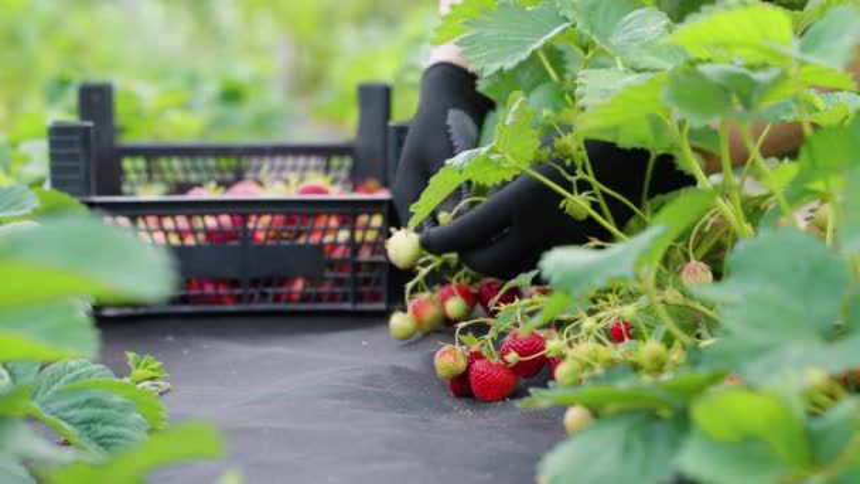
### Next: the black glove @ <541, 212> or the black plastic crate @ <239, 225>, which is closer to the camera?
That would be the black glove.

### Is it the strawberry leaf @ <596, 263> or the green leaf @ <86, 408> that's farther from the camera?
The green leaf is the more distant one.

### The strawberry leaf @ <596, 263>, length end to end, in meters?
That's around 0.071 meters.

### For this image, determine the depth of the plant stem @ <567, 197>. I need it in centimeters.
Its depth is about 135.2 centimeters.

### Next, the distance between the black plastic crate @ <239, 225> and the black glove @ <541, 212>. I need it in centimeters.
Looks like 42.0 centimeters.

